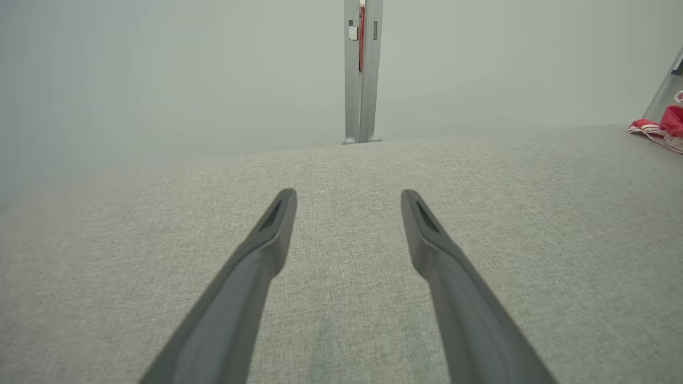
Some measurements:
Q: Distance of the spot at (x=158, y=187) from the lens in mm?
A: 273
Q: At what distance from the camera does the spot at (x=397, y=258) appear in mm?
A: 186
Q: camera to the spot at (x=400, y=189) distance pls
Measure in mm.
A: 256
Q: So is the spot at (x=536, y=268) further from the camera than 80 millimeters, would you say? Write 1 for yes and 0 for no.
A: 1
Q: Which lies at a shorter distance from the camera: the spot at (x=408, y=289) or the spot at (x=392, y=36)?
A: spot at (x=408, y=289)
Q: How far back from the lens is the spot at (x=169, y=171) in mm?
A: 304
